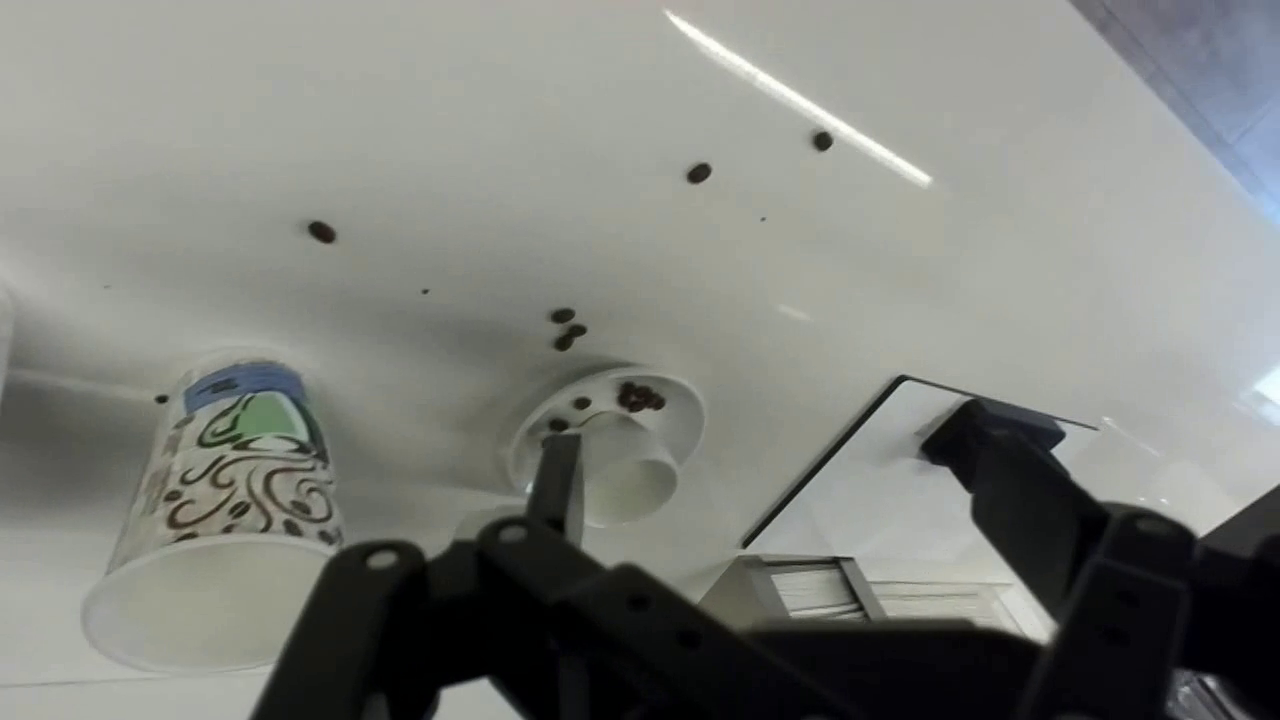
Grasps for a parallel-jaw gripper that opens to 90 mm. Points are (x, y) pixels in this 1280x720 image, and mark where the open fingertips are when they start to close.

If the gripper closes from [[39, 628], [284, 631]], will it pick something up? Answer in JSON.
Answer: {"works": false, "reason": "slips"}

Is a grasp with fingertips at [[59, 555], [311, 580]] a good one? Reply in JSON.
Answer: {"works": true}

